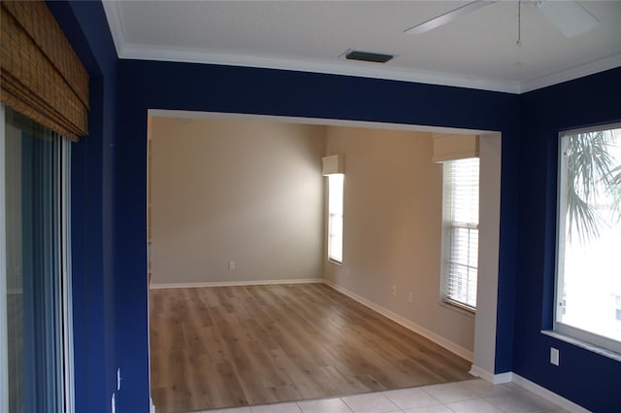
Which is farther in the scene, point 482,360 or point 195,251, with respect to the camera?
point 195,251

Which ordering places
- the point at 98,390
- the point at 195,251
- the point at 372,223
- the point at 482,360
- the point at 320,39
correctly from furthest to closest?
the point at 195,251 → the point at 372,223 → the point at 482,360 → the point at 320,39 → the point at 98,390

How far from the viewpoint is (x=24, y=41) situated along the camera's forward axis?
135 cm

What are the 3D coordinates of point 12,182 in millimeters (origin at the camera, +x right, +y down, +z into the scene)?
(-1030, -84, 1604)

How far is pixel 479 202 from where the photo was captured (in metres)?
4.00

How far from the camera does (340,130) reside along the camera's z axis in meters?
7.32

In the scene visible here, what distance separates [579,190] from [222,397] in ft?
10.00

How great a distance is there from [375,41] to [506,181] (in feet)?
5.79

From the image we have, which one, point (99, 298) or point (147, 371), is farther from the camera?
point (147, 371)

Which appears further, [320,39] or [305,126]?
[305,126]

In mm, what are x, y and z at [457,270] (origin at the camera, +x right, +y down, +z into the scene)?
(1464, 638, 4629)

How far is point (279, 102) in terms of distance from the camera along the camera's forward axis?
3.22 meters

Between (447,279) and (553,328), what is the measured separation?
1.27 m

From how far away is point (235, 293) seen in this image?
6.95 m

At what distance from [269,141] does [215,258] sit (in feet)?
6.82

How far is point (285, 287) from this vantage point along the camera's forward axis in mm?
7508

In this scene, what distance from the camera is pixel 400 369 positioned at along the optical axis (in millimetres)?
4062

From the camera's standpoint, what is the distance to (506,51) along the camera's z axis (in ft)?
9.72

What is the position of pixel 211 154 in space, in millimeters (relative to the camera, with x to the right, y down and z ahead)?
(-1580, -832, 7383)

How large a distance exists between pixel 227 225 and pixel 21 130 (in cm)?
585

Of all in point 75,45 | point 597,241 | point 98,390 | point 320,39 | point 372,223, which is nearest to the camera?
point 75,45

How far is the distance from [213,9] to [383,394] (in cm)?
291

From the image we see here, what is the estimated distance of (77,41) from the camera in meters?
1.77
